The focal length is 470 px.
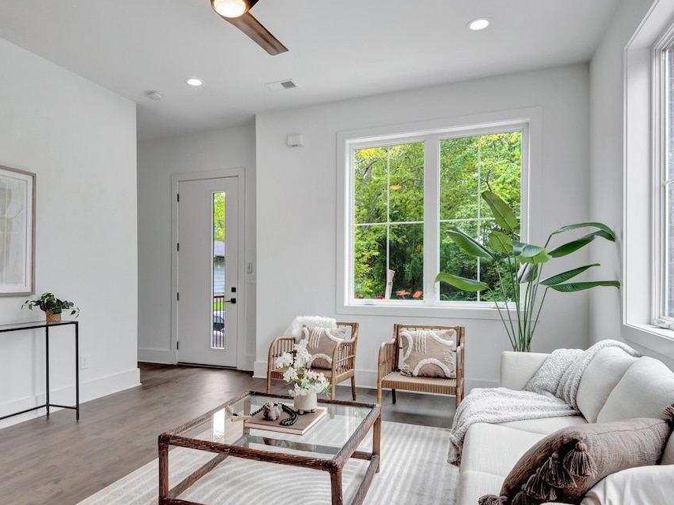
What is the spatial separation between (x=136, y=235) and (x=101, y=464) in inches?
104

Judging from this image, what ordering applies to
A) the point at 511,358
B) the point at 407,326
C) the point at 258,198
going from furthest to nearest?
the point at 258,198
the point at 407,326
the point at 511,358

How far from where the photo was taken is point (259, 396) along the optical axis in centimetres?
280

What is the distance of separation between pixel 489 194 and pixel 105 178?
11.2 ft

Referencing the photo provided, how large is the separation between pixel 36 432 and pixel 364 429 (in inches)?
97.0

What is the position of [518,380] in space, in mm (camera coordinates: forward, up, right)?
(2969, -795, 1105)

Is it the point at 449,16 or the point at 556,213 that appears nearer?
the point at 449,16

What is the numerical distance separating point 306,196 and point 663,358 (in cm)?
331

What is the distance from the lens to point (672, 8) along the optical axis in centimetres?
269

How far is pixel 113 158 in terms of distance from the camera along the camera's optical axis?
4429 mm

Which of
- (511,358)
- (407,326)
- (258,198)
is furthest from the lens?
(258,198)

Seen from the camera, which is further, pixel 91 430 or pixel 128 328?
pixel 128 328

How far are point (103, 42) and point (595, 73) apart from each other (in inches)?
151

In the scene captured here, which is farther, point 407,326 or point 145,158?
point 145,158

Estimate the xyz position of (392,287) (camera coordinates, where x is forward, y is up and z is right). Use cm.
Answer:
(475, -36, 54)

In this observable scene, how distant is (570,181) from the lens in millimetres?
4213

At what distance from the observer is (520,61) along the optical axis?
13.6 feet

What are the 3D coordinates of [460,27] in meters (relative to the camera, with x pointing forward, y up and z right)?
(3.51, 1.60, 0.87)

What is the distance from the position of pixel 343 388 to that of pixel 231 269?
202 cm

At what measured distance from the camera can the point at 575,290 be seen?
346cm

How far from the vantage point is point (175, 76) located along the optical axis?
13.5 feet

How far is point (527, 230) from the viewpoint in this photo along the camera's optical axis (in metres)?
4.38

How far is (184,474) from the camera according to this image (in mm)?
2504
